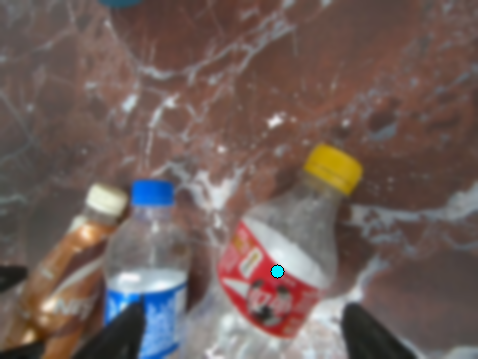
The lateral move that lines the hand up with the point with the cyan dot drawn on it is twenty millimetres right.
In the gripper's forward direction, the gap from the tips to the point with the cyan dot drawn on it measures eighteen millimetres.
